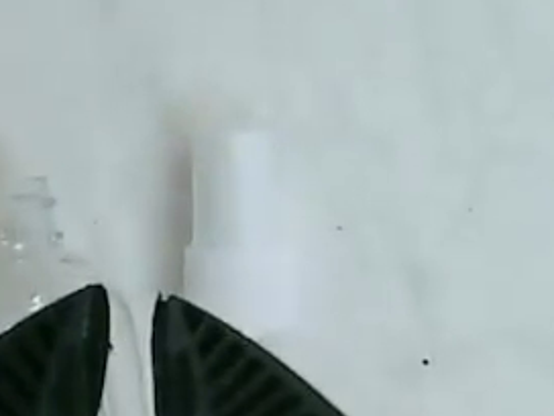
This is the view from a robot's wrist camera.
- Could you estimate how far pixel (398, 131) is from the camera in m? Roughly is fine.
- 0.19 m
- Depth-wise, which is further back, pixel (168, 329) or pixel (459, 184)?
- pixel (459, 184)
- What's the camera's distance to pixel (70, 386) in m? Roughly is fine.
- 0.12 m
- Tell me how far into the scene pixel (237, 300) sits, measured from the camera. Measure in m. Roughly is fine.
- 0.19 m
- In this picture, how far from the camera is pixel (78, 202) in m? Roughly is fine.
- 0.19 m
